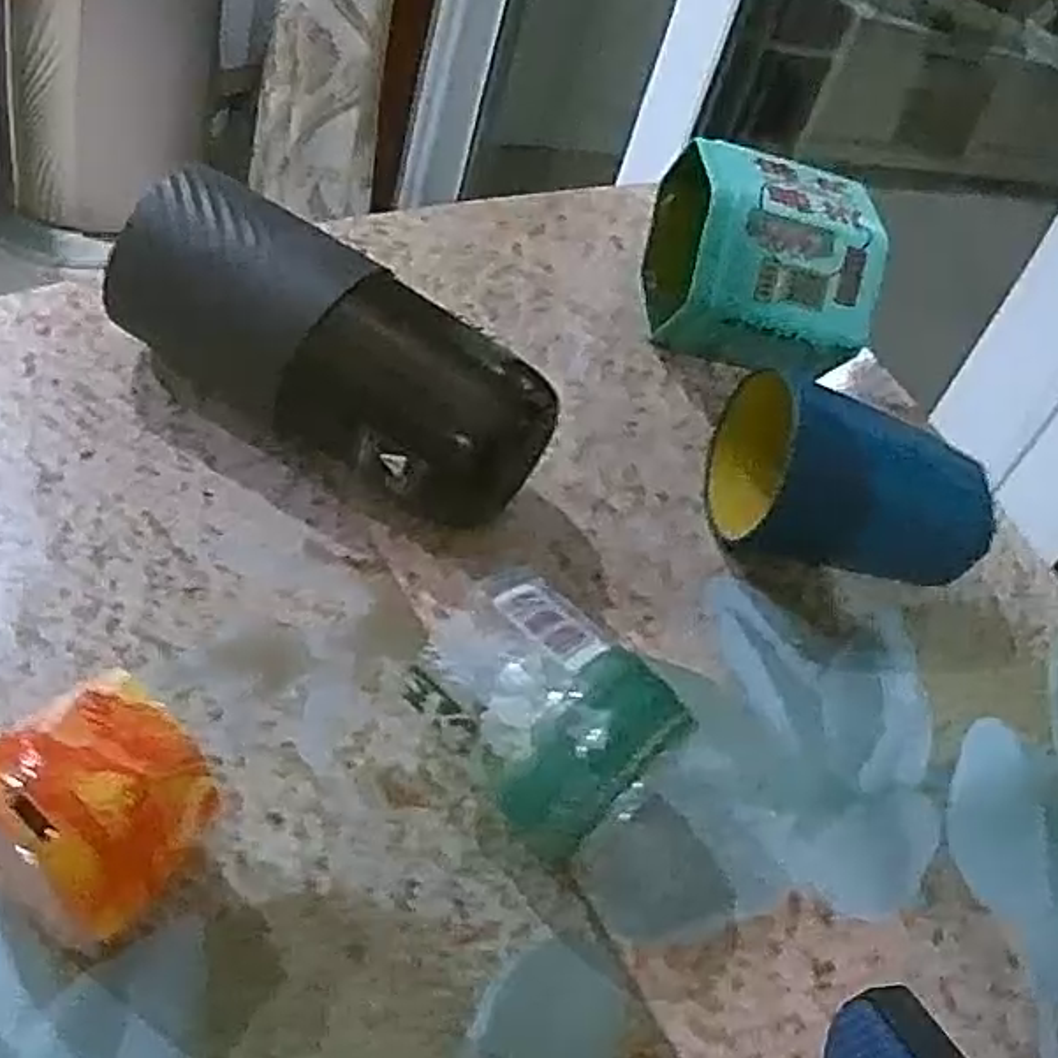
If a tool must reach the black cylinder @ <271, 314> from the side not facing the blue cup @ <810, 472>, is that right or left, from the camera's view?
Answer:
left
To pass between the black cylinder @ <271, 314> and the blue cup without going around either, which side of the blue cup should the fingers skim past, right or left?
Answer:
left
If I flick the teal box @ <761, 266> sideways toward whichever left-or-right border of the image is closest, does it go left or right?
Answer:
right
